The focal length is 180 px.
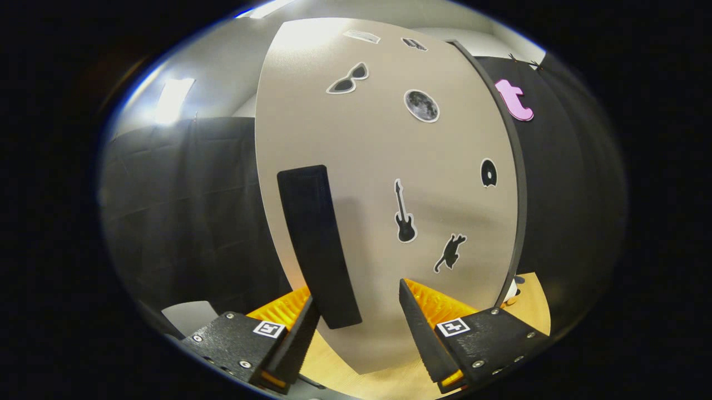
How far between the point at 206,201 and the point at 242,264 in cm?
35.6

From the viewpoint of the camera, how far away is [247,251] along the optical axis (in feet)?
2.267

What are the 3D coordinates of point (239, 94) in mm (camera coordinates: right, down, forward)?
(-1327, -1416, 1265)

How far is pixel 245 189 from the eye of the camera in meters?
0.694

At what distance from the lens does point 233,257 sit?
2.066 feet

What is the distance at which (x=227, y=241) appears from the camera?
2.009 feet

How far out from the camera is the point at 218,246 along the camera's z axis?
1.891 feet

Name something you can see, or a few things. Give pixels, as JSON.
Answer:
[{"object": "shoe cabinet door", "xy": [389, 183]}, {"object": "wooden desk", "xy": [534, 305]}]

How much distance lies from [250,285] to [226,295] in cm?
14.8

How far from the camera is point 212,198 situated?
22.29 inches

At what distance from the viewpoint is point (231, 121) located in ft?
1.946

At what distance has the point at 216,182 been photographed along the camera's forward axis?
1.895 ft

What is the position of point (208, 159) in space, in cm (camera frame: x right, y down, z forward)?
(-62.9, -22.9, 53.3)
